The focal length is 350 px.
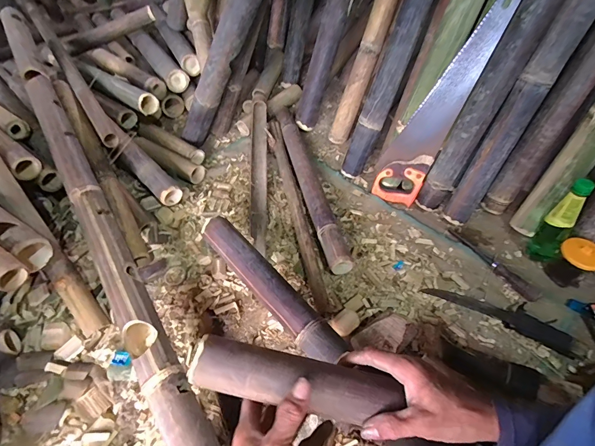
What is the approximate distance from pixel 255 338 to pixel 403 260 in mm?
377

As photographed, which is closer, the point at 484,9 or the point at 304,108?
the point at 484,9

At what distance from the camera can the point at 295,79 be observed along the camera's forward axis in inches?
49.49

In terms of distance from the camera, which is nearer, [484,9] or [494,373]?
[494,373]

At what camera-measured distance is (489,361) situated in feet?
2.10

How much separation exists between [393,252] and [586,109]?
1.621 feet

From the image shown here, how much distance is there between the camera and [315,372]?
393mm

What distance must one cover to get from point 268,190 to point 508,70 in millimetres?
609

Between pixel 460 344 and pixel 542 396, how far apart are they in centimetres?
14.4

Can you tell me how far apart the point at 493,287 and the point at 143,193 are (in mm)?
901

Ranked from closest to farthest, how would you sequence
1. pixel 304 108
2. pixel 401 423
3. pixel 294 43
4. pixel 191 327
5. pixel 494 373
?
1. pixel 401 423
2. pixel 494 373
3. pixel 191 327
4. pixel 304 108
5. pixel 294 43

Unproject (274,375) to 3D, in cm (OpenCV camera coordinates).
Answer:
(-2.5, 16.6, 37.8)

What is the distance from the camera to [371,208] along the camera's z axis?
3.014 ft

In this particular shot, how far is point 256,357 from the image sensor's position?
38.8 cm

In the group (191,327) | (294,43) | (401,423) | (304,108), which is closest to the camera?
(401,423)

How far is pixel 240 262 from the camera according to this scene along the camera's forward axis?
2.225 ft

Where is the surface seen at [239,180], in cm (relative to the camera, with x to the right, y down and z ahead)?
(-16.5, -12.1, 98.5)

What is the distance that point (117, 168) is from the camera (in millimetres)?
1054

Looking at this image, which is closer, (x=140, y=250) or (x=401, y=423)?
(x=401, y=423)

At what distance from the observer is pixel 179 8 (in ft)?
4.24

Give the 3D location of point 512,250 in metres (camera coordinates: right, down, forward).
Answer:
(0.507, 0.066, 0.811)

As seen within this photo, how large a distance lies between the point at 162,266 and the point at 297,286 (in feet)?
1.04

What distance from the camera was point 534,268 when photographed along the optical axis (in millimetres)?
780
